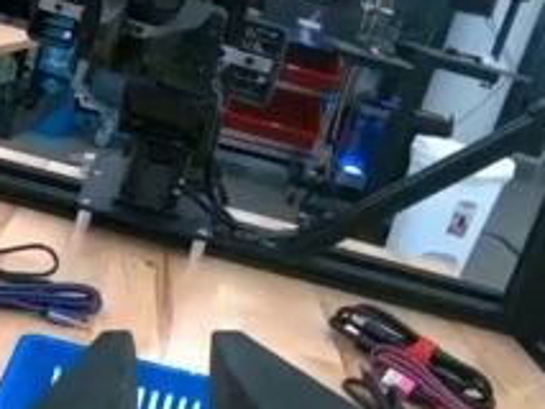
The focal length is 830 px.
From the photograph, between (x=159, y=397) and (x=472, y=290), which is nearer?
(x=159, y=397)

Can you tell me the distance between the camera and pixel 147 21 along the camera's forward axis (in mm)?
590

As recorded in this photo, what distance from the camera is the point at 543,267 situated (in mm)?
819

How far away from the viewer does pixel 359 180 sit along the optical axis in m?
3.705

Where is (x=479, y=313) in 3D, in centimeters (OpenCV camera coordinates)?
(18.7, 10.3, 82.8)

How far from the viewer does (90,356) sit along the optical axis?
0.094 meters

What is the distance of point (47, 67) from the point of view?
10.713 ft

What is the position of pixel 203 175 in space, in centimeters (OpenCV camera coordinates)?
(-6.9, -2.8, 79.6)

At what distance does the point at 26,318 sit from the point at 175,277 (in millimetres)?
178

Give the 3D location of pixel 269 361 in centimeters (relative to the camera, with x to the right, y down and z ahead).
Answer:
(-0.1, 1.8, 9.6)

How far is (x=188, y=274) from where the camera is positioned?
2.337ft

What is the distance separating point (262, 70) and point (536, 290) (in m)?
0.362

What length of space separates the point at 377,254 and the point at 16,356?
0.578 meters

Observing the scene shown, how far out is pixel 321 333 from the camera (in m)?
0.679

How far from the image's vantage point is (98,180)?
2.550ft

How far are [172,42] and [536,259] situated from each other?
432 mm

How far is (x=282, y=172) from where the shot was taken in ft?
12.106

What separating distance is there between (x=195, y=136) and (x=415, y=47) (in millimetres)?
2997

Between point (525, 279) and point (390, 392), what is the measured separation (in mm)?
289
